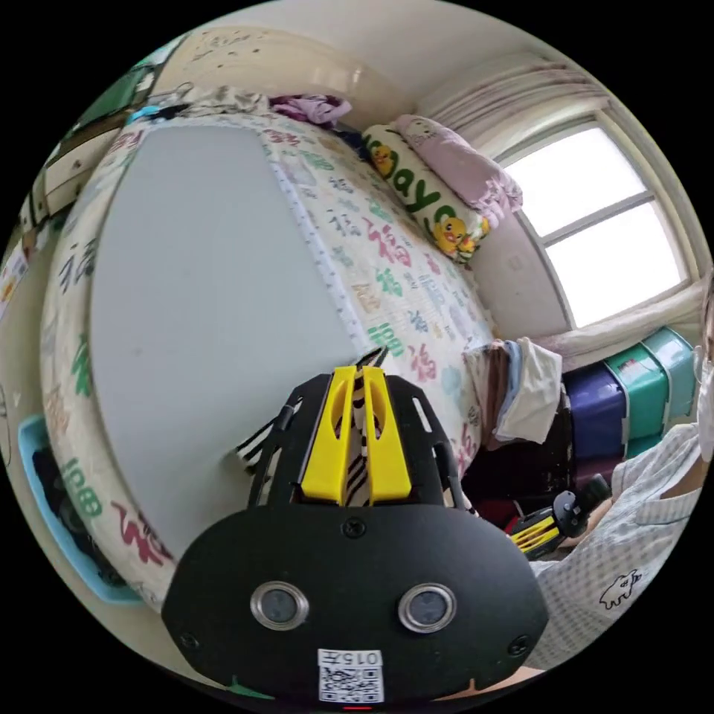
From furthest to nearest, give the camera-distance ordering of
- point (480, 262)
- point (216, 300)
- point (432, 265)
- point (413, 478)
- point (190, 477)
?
1. point (480, 262)
2. point (432, 265)
3. point (216, 300)
4. point (190, 477)
5. point (413, 478)

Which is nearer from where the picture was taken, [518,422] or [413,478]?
[413,478]

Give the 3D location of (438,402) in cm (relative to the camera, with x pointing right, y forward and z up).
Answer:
(18.7, 46.5, -8.8)

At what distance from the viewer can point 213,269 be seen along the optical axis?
0.757 feet

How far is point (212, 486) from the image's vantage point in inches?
6.48

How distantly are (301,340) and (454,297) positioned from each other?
27.05 inches

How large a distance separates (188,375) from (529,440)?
0.933 meters

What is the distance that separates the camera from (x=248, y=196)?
0.296 metres

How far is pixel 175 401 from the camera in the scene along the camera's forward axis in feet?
0.556

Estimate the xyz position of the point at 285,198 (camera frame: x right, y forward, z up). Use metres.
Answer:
(-0.160, 0.352, 0.359)

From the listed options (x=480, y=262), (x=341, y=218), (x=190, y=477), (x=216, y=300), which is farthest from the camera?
(x=480, y=262)

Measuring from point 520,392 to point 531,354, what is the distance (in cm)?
12.2

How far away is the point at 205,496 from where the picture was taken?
15.7cm

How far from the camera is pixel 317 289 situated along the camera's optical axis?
328mm

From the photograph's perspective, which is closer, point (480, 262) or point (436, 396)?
point (436, 396)

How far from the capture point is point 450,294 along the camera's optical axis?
0.721 m

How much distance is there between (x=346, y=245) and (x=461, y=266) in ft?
2.851

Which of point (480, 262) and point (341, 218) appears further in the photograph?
point (480, 262)

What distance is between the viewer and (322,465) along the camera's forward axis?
0.069m

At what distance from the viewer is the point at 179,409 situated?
6.68 inches

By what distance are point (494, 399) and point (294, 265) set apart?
635mm

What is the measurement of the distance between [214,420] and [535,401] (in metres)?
0.761

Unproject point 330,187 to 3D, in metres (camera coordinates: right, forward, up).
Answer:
(-0.083, 0.483, 0.526)
